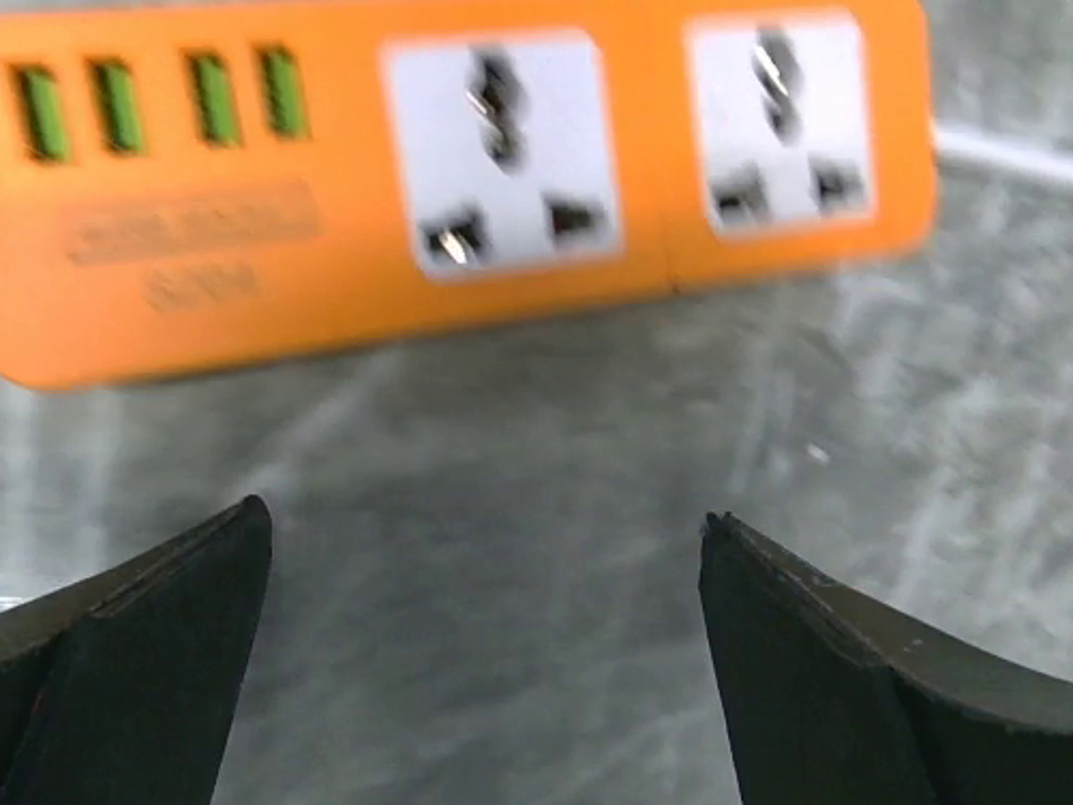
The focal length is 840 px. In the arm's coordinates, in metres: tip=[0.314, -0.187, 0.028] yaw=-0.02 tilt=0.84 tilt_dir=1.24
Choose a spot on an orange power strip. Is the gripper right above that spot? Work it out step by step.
Orange power strip: at (178, 189)
Where the gripper would land: (458, 512)
Offset right in the picture ~ -0.048 m
Offset up in the picture ~ 0.053 m
Picture right, in the arm's axes = (cos(yaw), sin(yaw)) = (cos(-0.02), sin(-0.02)) = (1.000, -0.020)
Picture up, in the arm's axes = (-sin(yaw), cos(yaw)) = (0.020, 1.000)
Move = offset right * picture right + offset up * picture up = -0.048 * (1.000, -0.020) + 0.053 * (0.020, 1.000) = (-0.047, 0.054) m
Target = tip + move = (0.314, -0.187) + (-0.047, 0.054) = (0.267, -0.133) m
Distance to move = sqrt((-0.047)**2 + 0.054**2) = 0.072 m
Lined up (within 0.02 m)? 0.072 >= 0.02, so no
